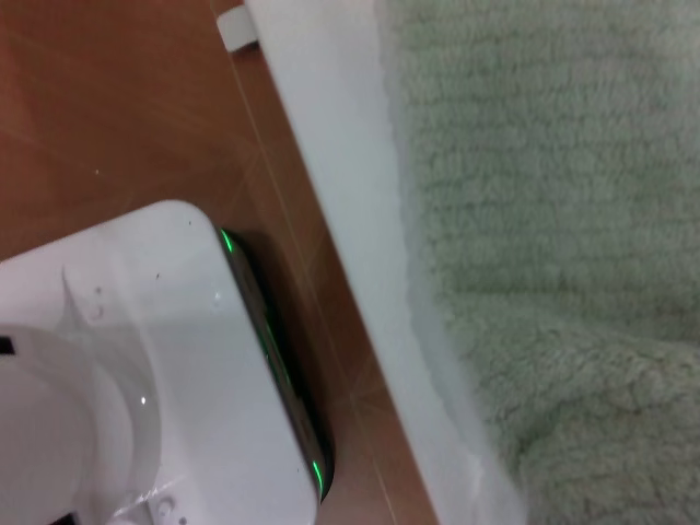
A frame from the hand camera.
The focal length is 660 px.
**Let me know the depth of point <292, 313>. (in metres) No need to be exact.**
0.21

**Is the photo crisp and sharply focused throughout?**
No, the photo is somewhat soft and grainy rather than sharply focused throughout.

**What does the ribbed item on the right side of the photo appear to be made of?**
It appears to be made of a soft, fluffy textile.

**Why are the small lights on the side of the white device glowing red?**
The small lights on the side of the white device are glowing green, not red.

